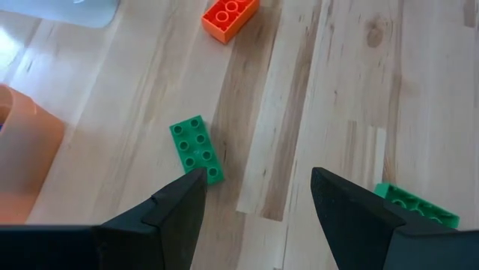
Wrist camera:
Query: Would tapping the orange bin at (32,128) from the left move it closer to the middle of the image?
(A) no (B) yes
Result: B
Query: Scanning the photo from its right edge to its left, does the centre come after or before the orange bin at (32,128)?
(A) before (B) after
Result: A
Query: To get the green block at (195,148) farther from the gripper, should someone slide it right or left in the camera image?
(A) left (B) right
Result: A
